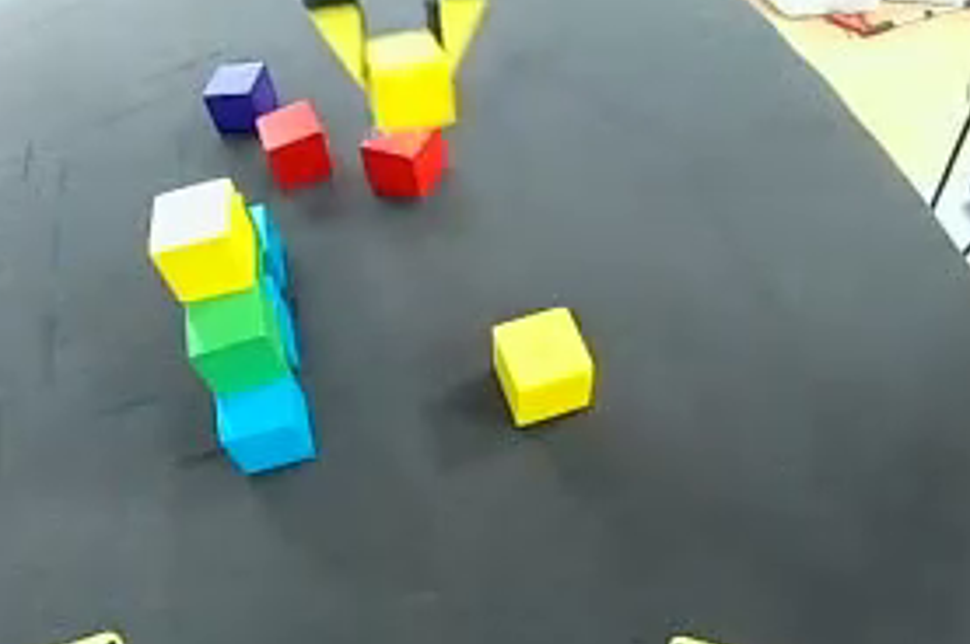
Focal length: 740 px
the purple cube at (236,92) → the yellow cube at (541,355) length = 24 centimetres
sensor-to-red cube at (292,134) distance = 36 centimetres
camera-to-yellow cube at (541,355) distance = 27 centimetres
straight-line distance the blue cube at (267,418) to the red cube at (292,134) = 16 centimetres
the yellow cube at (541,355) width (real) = 4 centimetres
